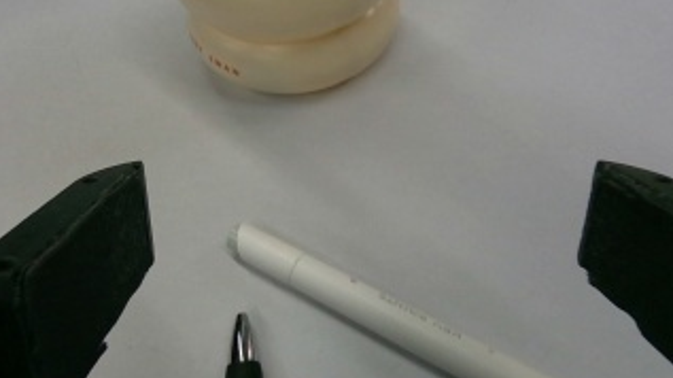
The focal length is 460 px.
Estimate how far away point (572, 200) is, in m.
0.178
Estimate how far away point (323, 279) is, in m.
0.157
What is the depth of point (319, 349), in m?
0.153
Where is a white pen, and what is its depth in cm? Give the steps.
Position in the image: (372, 311)
Endpoints: (395, 347), (414, 311)
Size in pixels = √((414 - 395)² + (347 - 311)²) = 41 px
True size ≈ 1.3 cm
Depth = focal length × true size / size in pixels = 460 × 1.3 / 41 = 14.6 cm
